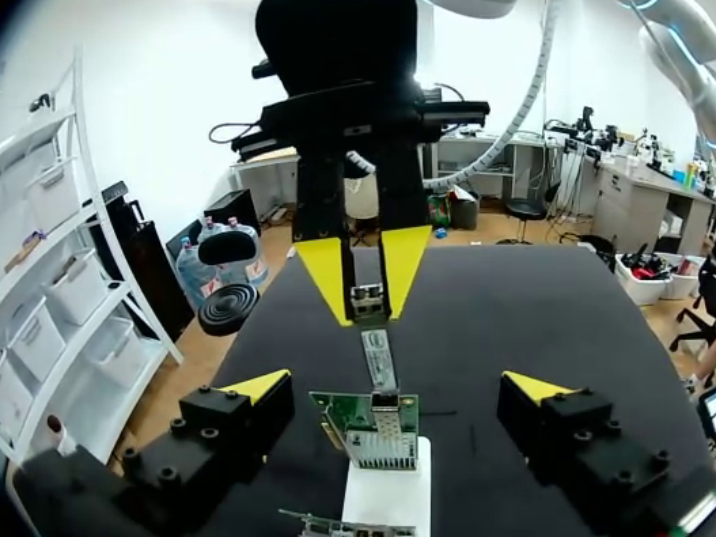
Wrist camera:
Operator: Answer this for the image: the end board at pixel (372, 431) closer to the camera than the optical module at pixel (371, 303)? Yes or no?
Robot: no
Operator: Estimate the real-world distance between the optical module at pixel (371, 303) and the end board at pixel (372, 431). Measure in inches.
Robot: 4.4
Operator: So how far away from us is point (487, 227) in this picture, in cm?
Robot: 226.4
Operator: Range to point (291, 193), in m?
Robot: 3.258
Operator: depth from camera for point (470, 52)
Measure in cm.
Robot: 195.6
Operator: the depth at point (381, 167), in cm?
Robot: 12.9
